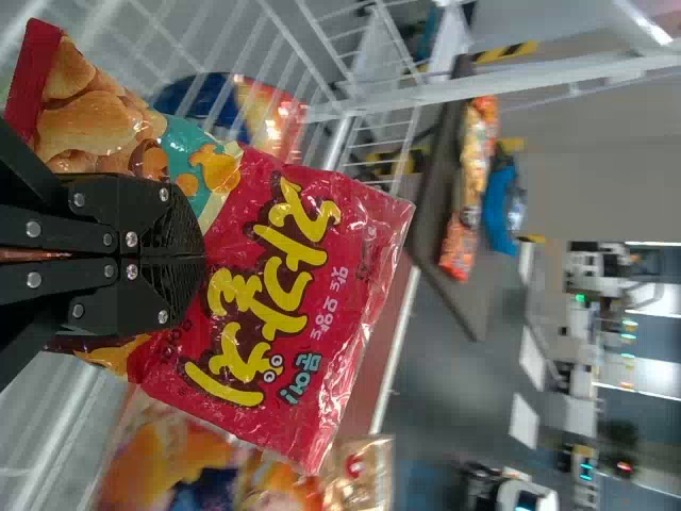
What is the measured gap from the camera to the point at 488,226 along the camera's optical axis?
157.2cm

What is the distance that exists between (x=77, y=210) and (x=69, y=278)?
0.060 feet

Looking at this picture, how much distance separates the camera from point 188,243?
15.8 centimetres

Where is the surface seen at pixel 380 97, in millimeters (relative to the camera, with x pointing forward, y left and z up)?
(477, -40, 178)

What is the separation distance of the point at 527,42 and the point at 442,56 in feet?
1.787

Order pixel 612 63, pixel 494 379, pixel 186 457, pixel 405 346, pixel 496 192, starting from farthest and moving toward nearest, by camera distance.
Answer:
pixel 494 379 → pixel 405 346 → pixel 496 192 → pixel 612 63 → pixel 186 457

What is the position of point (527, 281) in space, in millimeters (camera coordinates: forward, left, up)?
(5423, -2359, -371)

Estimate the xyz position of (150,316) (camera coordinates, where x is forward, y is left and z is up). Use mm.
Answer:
(138, 64, -21)

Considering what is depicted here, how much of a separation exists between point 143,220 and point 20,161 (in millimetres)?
40

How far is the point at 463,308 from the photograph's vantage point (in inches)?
55.20

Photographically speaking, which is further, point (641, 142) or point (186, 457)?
point (641, 142)

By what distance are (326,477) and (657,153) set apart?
1.803m

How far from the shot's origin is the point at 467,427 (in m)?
3.706

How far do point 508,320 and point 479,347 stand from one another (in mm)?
997

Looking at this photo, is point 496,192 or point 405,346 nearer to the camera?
point 496,192

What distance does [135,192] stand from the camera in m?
0.129

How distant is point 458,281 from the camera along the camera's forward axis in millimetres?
1351

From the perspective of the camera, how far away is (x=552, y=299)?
19.835ft

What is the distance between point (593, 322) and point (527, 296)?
89.83 inches

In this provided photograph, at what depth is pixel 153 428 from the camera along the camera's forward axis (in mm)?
282

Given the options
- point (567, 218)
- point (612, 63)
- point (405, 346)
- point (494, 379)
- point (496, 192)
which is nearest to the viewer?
point (612, 63)

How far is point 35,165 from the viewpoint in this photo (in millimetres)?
101
